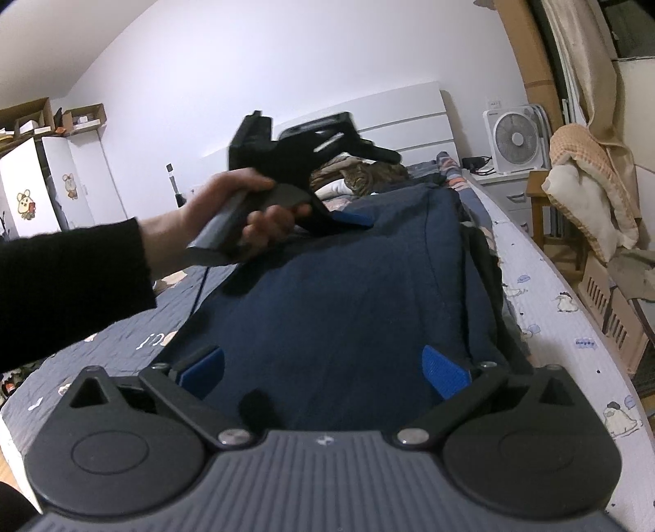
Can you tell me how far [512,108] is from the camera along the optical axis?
1047 mm

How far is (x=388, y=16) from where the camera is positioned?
1.191 meters

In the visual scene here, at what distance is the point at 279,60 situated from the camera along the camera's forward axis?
1.460m

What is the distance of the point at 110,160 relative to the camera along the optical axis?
6.846 ft

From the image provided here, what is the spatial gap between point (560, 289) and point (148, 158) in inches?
101.25

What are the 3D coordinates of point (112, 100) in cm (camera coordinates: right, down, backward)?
(-182.0, -150.8, -181.5)

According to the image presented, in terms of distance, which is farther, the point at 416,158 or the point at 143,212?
the point at 143,212

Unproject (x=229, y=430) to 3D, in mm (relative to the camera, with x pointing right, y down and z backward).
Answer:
(-21, 35, -60)

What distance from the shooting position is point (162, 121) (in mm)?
1817

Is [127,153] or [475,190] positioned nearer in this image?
[475,190]

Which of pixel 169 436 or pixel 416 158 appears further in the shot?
pixel 416 158

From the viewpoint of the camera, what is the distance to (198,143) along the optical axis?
1821 millimetres

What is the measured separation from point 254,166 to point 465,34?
1.690 m

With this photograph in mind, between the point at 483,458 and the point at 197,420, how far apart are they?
64 mm

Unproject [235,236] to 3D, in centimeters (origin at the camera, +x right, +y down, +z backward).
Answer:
(-7.4, -3.3, -24.6)

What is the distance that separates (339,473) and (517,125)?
1546 mm

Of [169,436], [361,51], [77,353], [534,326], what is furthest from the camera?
[361,51]

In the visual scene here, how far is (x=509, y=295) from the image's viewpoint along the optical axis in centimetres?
45.2

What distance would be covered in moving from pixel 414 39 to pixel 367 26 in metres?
0.266

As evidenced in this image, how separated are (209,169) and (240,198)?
1.867 metres

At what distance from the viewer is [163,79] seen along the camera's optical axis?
1662mm

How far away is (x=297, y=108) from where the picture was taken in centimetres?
156.7

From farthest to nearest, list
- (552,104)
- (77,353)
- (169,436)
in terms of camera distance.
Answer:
1. (552,104)
2. (77,353)
3. (169,436)
